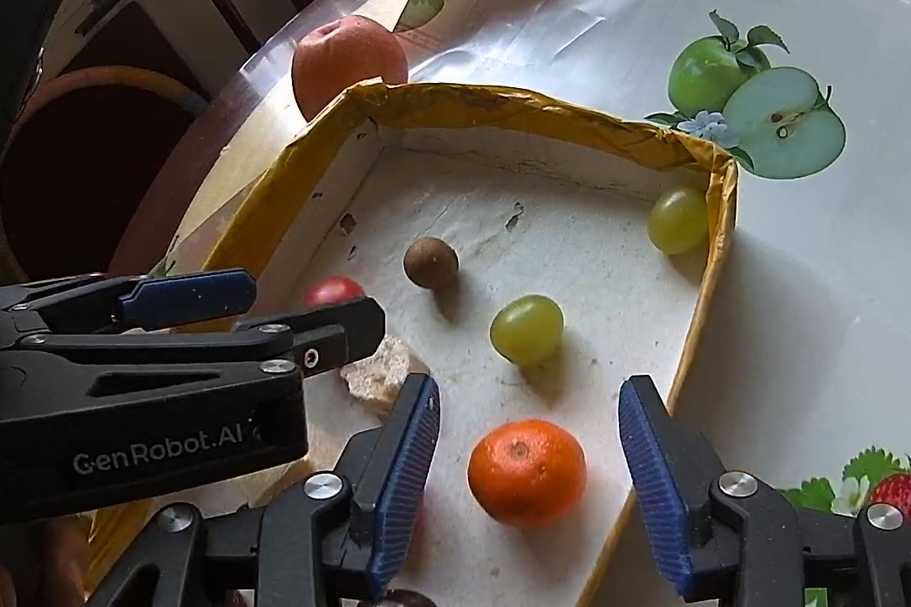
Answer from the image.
Input: If a level laser beam moves upward across the image from its bottom, which of the green grape seen at <528, 326> or the tangerine seen at <528, 469> does it cross first? Format: JSON
Output: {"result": "the tangerine"}
Input: If a horizontal line sweeps down the photo from its top edge, which would it touch first, the tangerine seen at <528, 469> or the green grape seen at <528, 326>? Format: JSON
Output: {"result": "the green grape"}
